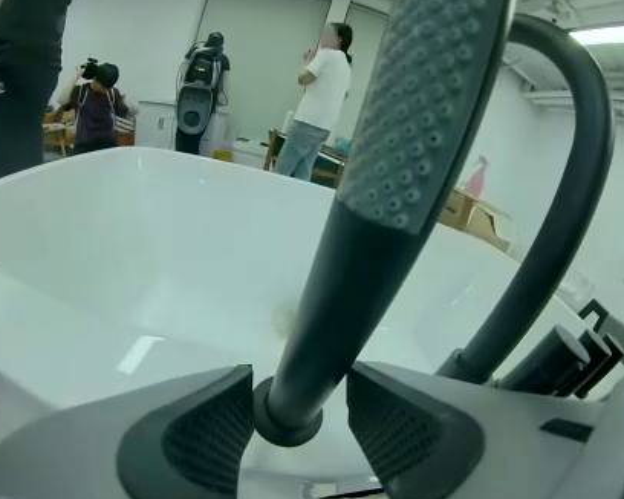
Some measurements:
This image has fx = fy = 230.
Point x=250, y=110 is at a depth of two hundred sixty-one centimetres.
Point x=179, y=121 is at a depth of one hundred eighty-one centimetres.
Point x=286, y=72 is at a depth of two hundred forty-three centimetres.
